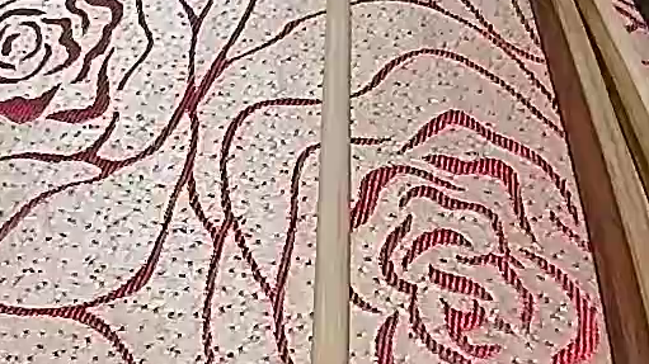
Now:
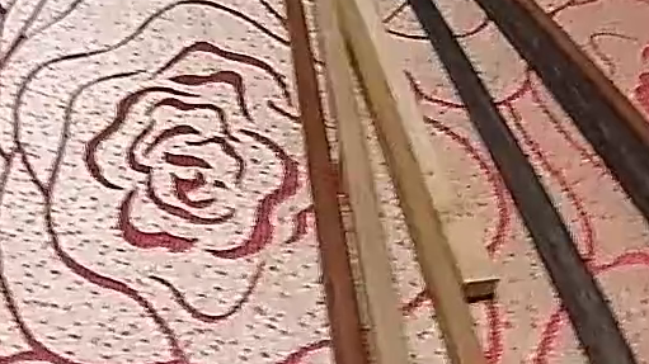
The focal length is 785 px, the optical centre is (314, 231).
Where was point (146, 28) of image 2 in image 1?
[385, 79]
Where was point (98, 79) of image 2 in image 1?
[330, 140]
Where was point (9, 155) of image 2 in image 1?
[218, 230]
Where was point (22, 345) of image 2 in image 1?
out of view
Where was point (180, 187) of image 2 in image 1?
[454, 321]
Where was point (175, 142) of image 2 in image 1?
[442, 254]
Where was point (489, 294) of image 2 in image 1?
out of view
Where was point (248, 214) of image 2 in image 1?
out of view
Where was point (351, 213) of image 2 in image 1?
out of view
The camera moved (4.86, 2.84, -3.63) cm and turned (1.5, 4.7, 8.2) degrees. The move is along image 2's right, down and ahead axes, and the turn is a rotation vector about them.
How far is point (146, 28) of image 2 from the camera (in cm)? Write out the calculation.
Match in image 1: (385, 79)
Lens distortion: too large to triangulate
Estimated depth ≈ 23.3 cm
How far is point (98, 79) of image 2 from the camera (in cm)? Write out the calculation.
Match in image 1: (330, 140)
Lens distortion: too large to triangulate
Estimated depth ≈ 21.7 cm
